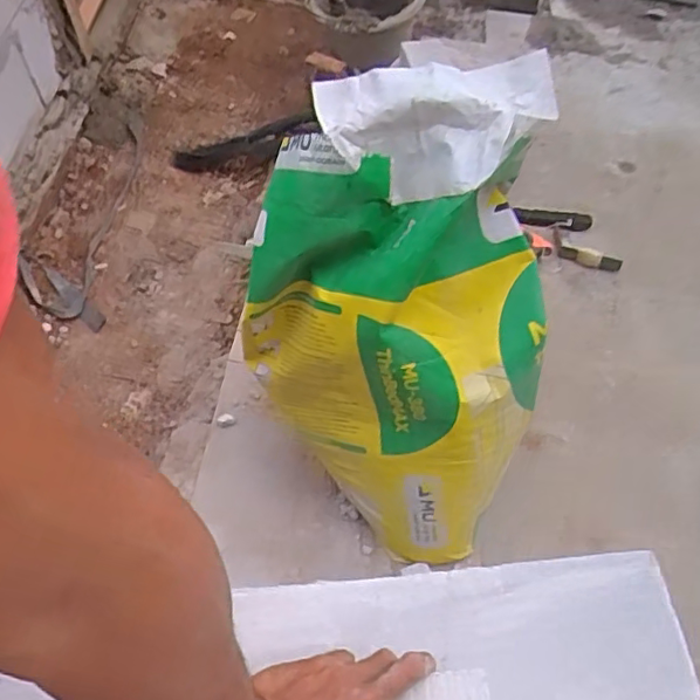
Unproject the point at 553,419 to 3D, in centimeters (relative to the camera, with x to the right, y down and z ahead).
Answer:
(30.5, 10.5, 103.3)

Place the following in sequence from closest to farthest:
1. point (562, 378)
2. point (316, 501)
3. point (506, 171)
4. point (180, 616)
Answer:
1. point (180, 616)
2. point (506, 171)
3. point (316, 501)
4. point (562, 378)

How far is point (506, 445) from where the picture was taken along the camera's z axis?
81.0cm

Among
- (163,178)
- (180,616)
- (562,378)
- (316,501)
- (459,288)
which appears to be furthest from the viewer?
(163,178)

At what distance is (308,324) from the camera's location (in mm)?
749

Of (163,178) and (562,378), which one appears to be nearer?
(562,378)

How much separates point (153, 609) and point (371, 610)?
35.8 cm

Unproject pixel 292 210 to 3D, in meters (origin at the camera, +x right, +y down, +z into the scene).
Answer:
(-0.059, -0.142, 0.697)

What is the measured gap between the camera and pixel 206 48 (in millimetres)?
1673

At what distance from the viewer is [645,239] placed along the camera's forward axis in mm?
1250

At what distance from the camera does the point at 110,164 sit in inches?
59.14

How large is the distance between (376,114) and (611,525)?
652 mm

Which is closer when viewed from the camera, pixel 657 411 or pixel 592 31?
pixel 657 411

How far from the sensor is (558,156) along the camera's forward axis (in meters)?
1.339

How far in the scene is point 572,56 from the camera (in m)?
1.517

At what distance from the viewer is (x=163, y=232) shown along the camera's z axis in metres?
1.446

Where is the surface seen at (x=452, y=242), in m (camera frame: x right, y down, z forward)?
(0.103, -0.107, 0.689)

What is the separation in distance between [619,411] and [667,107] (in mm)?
826

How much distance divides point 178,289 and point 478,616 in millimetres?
990

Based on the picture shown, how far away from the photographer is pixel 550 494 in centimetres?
97.8

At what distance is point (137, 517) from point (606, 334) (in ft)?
3.328

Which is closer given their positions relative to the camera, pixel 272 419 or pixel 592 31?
pixel 272 419

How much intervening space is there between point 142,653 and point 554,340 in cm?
95.1
